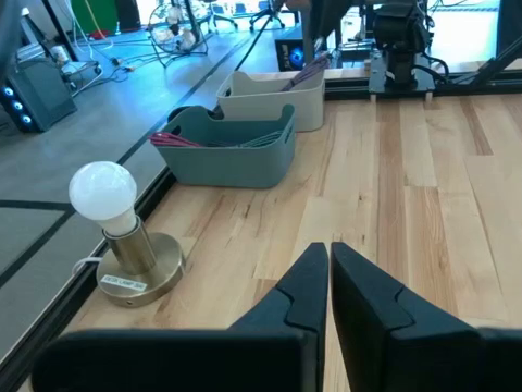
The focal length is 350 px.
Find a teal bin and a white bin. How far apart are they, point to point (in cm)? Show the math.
Teal bin: at (219, 167), depth ~ 51.7 cm
White bin: at (257, 99), depth ~ 60.4 cm
Difference in the image plane ~ 13.2 cm
Depth difference = 60.4 - 51.7 = 8.7 cm
Distance = sqrt(difference in the image plane**2 + depth difference**2) = sqrt(13.2**2 + 8.7**2) = 15.8 cm
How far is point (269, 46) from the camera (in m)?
3.718
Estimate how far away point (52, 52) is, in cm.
367.4
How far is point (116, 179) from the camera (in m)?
0.342
